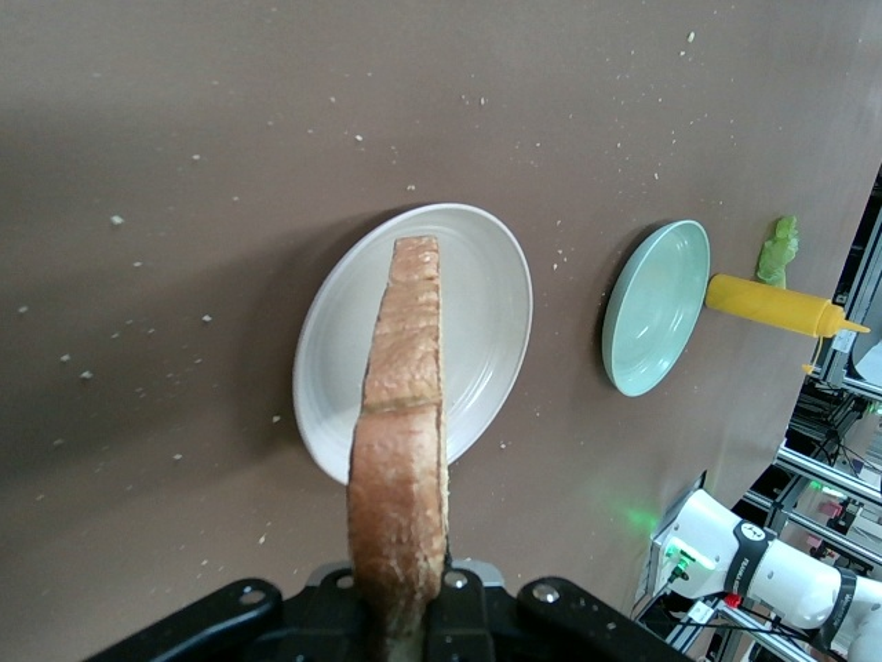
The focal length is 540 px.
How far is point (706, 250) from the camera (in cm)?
59.9
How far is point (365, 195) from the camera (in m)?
0.31
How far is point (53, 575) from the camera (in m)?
0.26
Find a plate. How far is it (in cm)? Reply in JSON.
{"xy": [656, 297], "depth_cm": 59.6}
